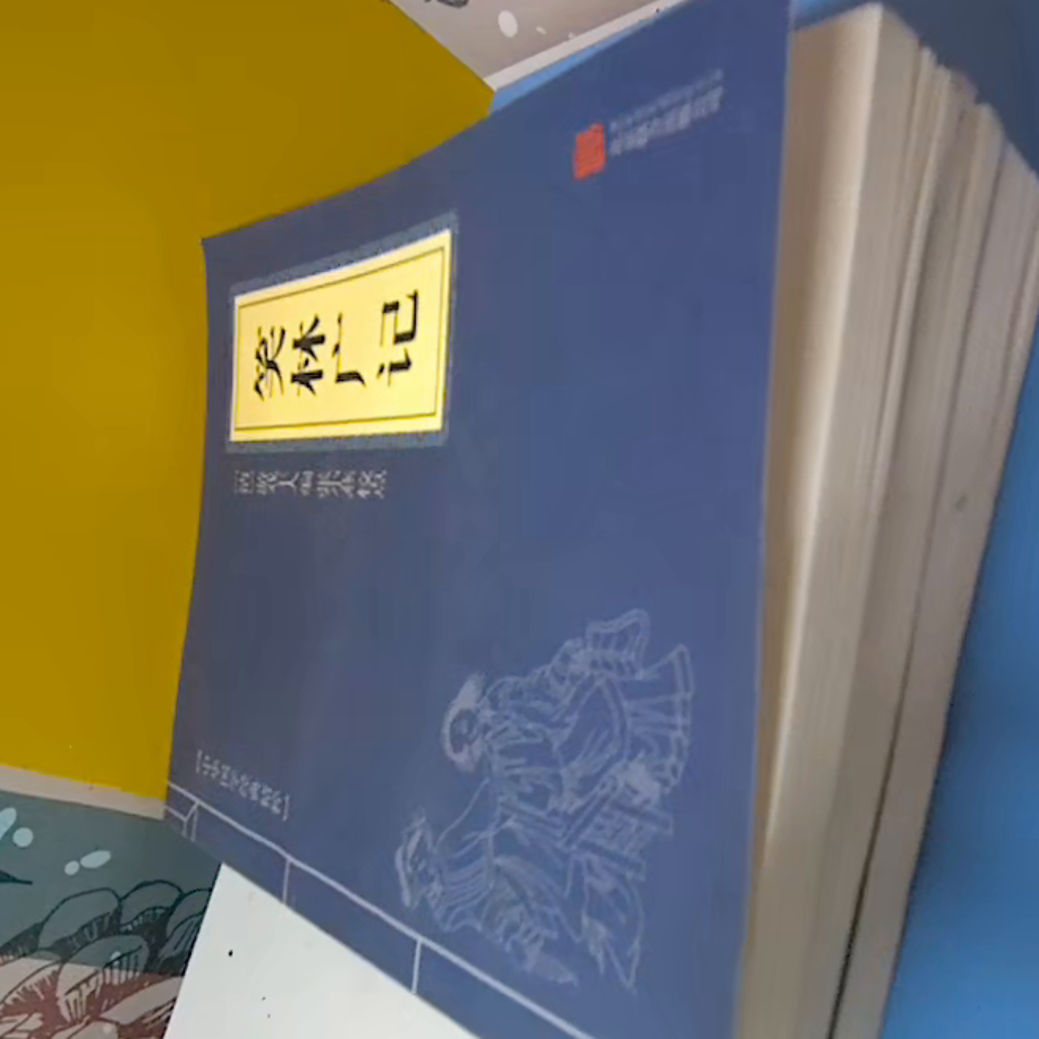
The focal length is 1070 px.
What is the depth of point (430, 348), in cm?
17.8
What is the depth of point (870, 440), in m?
0.125
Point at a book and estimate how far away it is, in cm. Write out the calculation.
Location: (614, 377)
Edge pixels: (459, 1020), (681, 5)
Size in the image = √((681 - 459)² + (1020 - 5)²) = 1039 px
Physical size ≈ 13.2 cm
Depth = focal length · physical size / size in the image = 1070 · 13.2 / 1039 = 13.6 cm
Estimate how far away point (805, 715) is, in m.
0.121
